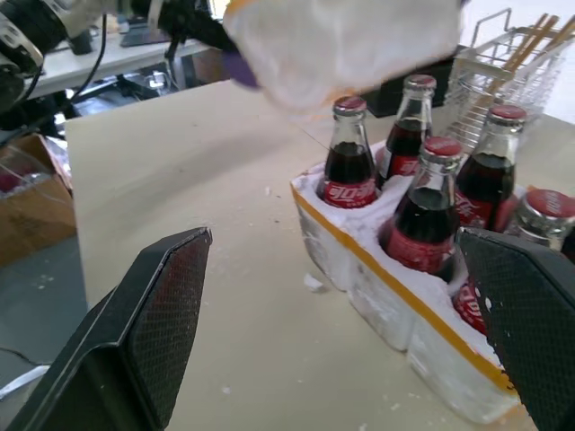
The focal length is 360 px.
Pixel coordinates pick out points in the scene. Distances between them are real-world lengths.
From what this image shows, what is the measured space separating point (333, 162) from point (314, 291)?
14.3 cm

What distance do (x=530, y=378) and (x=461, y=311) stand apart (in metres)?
0.180

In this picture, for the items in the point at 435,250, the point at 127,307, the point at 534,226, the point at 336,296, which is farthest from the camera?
the point at 336,296

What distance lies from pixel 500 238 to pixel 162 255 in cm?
8.0

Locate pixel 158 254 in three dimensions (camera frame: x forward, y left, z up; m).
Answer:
(0.076, 0.027, -0.009)

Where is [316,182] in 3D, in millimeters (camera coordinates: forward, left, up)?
(352, -34, 32)

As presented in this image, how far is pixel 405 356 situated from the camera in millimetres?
314

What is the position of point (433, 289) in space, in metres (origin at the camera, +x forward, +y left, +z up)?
(0.242, -0.103, -0.051)

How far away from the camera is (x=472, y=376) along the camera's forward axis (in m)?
0.225

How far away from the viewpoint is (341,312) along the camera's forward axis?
354 millimetres

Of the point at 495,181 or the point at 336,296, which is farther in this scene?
the point at 336,296

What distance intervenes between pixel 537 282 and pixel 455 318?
175 millimetres

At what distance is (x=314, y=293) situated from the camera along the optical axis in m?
0.376

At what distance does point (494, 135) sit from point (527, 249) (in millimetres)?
230

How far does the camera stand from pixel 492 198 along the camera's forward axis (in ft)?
0.907

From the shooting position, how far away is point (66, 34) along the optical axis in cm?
37.2

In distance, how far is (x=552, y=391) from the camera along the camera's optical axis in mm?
65

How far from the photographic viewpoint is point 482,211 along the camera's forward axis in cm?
28.2

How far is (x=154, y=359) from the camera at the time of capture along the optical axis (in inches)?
2.53

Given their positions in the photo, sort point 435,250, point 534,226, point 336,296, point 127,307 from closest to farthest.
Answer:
point 127,307, point 534,226, point 435,250, point 336,296

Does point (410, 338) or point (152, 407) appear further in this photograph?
point (410, 338)

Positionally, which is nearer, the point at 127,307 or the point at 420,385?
the point at 127,307

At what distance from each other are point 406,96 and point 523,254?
295mm
